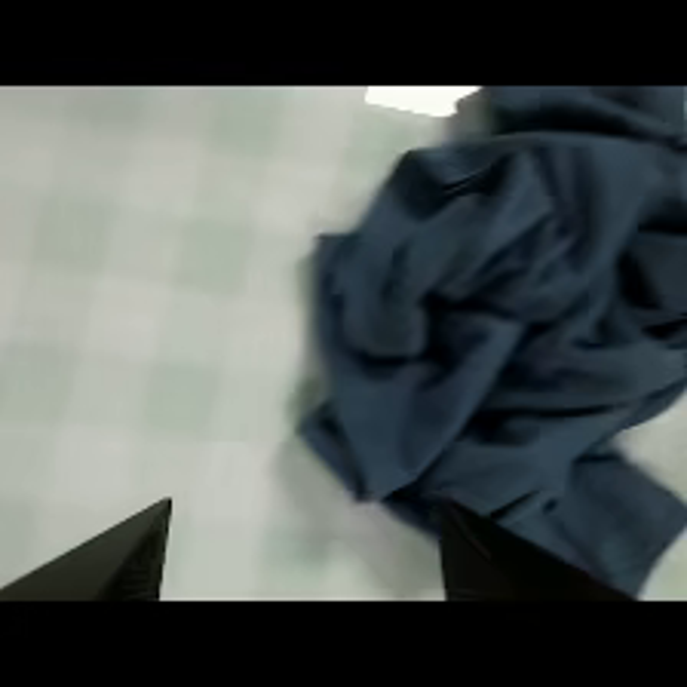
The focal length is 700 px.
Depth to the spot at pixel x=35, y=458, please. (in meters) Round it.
Somewhere near 0.37 m.
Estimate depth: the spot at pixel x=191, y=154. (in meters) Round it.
That's 0.41 m.
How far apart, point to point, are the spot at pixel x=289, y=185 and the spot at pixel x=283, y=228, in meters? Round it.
approx 0.03 m
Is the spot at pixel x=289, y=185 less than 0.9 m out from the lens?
Yes
